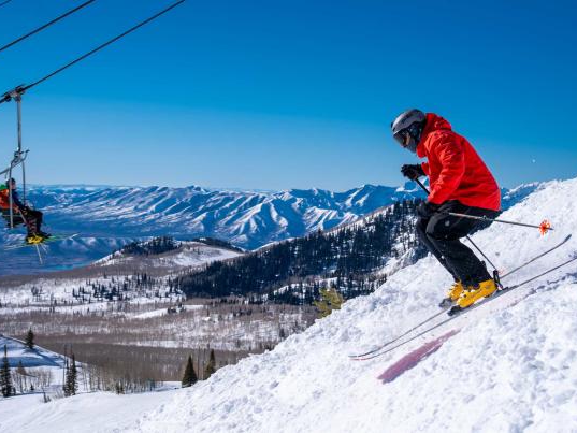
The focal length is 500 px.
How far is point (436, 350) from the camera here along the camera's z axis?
9.05 m

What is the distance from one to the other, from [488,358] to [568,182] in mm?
15588

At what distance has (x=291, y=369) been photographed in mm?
14391

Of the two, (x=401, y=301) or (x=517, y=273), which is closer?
(x=517, y=273)

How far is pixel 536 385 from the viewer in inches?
252

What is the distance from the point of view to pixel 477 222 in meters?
8.88

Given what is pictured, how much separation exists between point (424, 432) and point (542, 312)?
2.73 meters

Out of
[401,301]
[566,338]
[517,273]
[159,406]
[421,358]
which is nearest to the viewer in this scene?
[566,338]

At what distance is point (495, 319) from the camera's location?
331 inches

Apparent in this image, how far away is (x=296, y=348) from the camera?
16514mm

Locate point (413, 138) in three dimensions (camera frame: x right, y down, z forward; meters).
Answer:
(2.31, -1.45, 9.24)

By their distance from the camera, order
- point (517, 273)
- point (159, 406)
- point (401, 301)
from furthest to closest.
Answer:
1. point (159, 406)
2. point (401, 301)
3. point (517, 273)

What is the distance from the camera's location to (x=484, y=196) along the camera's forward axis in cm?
888

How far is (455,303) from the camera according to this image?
10.1 m

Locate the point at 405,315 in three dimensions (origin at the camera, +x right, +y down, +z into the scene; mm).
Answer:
(3131, 2640, 13330)

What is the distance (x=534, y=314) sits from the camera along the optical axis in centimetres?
798

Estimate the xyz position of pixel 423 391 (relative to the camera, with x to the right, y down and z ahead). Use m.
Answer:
(2.16, 2.79, 7.96)

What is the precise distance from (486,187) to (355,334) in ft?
21.9

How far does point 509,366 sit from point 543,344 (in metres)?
0.60

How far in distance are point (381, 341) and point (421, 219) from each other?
3.93m

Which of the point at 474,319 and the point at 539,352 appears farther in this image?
the point at 474,319

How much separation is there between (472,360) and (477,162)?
338 cm

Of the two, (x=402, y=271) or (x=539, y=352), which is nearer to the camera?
(x=539, y=352)
